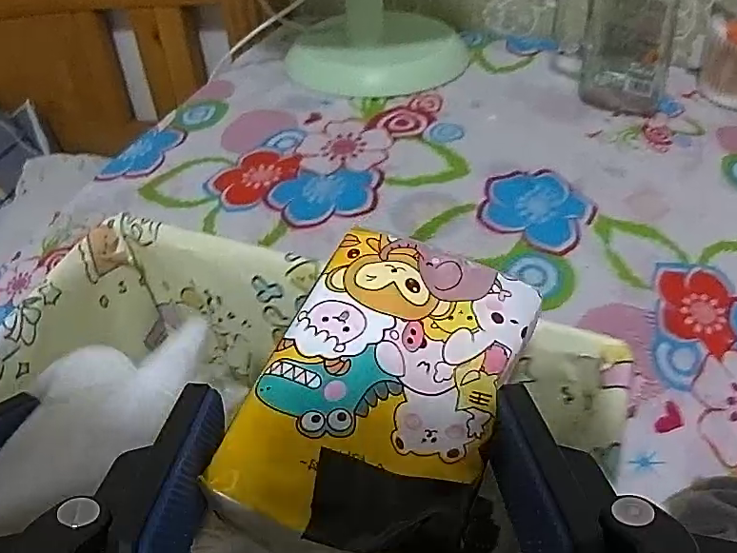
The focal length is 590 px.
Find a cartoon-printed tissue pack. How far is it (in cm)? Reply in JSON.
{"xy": [350, 462], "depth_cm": 10.1}
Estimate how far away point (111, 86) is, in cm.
80.9
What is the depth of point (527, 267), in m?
0.32
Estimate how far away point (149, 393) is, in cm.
13.9
